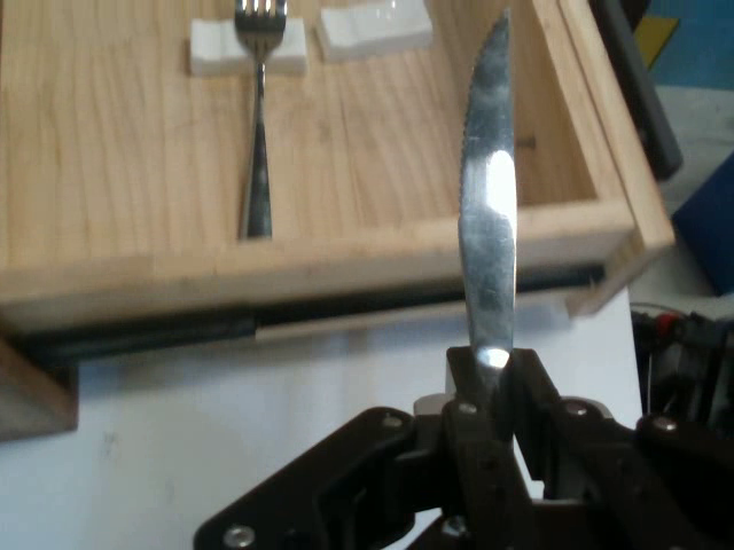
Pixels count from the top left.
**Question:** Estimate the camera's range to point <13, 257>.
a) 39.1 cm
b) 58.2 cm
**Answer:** a

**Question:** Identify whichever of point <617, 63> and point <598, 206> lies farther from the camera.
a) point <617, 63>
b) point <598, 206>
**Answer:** a

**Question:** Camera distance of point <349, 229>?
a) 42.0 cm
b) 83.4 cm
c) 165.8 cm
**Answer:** a

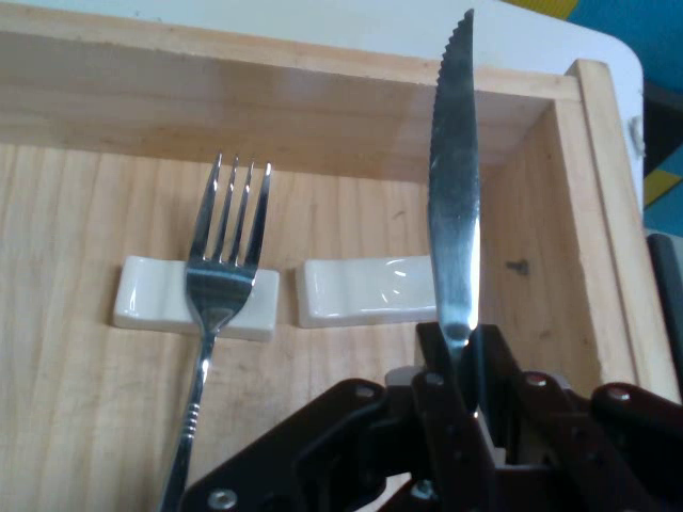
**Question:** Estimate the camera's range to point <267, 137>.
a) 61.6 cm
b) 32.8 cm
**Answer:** b

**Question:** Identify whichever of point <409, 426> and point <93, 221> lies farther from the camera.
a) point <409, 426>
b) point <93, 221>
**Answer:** b

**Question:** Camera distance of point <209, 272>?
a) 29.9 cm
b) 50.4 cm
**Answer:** a

